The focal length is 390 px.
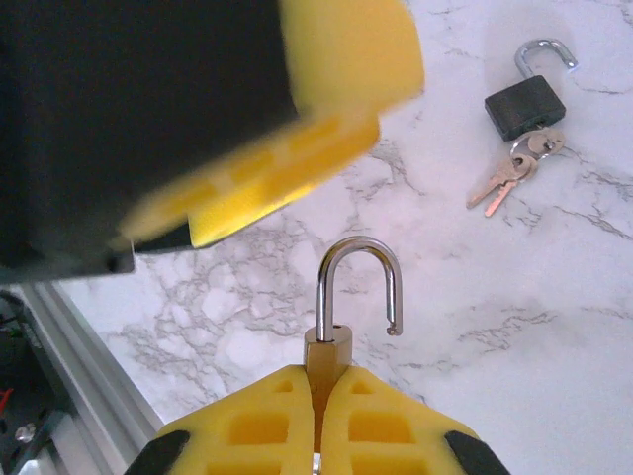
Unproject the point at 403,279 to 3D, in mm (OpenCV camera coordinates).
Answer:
(48, 21, 216)

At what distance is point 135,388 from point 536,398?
10.05 inches

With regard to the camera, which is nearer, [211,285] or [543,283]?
[543,283]

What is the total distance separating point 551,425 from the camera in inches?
6.32

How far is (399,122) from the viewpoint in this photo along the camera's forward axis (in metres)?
0.26

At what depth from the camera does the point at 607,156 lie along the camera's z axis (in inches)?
7.47

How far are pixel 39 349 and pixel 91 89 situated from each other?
0.40m

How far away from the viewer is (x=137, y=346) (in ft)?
0.96

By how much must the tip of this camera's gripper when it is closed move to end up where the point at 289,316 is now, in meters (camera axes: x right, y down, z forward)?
(-0.017, 0.011, 0.148)

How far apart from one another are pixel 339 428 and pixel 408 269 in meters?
0.16

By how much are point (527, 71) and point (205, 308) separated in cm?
25.4

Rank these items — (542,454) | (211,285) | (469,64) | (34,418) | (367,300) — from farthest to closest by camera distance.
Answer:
1. (34,418)
2. (211,285)
3. (469,64)
4. (367,300)
5. (542,454)

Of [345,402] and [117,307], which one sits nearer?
[345,402]

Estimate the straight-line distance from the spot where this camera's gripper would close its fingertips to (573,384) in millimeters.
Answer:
130

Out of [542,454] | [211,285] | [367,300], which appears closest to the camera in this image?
[542,454]

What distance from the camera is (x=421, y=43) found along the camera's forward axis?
27.6 cm

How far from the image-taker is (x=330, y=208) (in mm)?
258

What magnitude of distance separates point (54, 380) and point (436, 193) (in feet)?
1.10

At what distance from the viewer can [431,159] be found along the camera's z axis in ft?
0.77

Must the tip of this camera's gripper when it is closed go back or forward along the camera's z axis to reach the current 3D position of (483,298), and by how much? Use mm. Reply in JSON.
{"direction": "forward", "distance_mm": 99}

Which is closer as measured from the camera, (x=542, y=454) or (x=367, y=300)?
(x=542, y=454)

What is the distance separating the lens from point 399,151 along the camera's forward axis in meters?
0.25

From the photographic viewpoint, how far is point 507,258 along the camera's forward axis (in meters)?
0.19

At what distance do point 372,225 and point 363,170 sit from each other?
4.2cm

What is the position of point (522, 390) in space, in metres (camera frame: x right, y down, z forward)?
(0.091, 0.066, 0.170)

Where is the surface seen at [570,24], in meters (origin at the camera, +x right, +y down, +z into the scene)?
(0.149, -0.127, 0.227)

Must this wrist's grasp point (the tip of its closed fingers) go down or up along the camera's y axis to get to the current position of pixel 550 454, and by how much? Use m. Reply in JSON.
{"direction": "down", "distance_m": 0.051}
